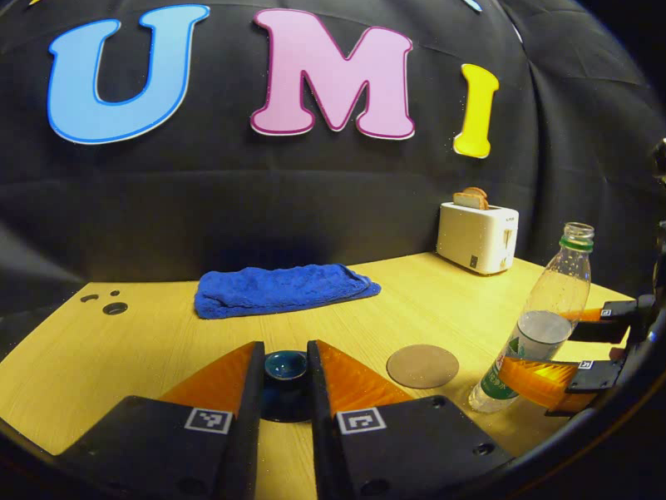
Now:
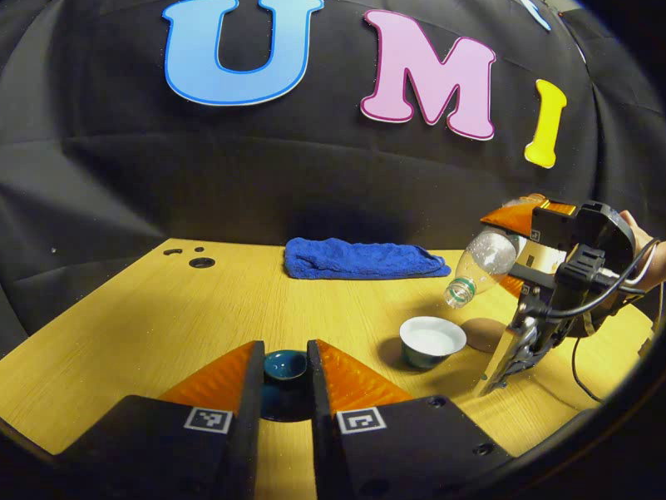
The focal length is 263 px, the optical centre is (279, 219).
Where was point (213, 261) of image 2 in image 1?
[125, 306]
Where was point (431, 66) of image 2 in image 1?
[334, 64]
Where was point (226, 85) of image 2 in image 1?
[105, 119]
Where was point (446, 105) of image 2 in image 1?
[354, 106]
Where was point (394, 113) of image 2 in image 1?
[291, 124]
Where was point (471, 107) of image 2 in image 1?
[385, 105]
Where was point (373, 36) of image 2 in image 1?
[264, 39]
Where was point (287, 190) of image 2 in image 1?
[185, 224]
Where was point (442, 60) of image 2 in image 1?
[347, 56]
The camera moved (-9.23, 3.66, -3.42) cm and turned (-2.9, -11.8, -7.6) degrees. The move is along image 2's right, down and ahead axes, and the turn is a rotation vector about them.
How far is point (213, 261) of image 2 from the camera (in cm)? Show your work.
In image 1: (125, 306)
Lens distortion: too large to triangulate
Depth by eye: about 52.9 cm
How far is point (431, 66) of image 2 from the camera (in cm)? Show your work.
In image 1: (334, 64)
Lens distortion: too large to triangulate
Depth by eye: about 41.0 cm
